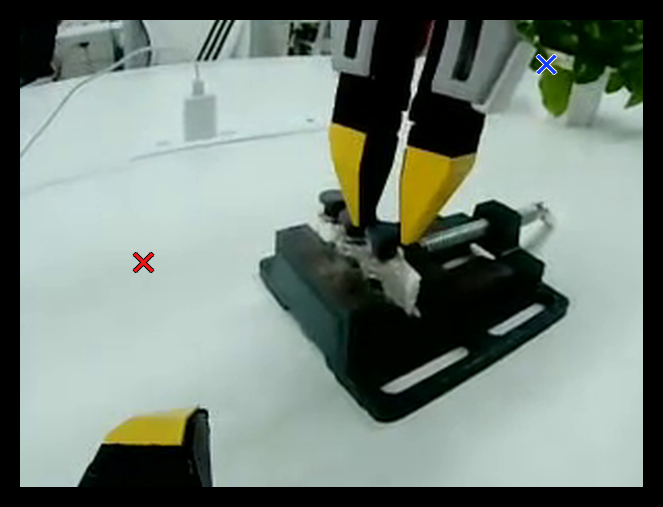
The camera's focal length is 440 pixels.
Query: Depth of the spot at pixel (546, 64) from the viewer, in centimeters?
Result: 63.5
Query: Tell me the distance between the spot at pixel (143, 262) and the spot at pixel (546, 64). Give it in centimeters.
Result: 69.0
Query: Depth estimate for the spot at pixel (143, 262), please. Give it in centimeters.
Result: 28.2
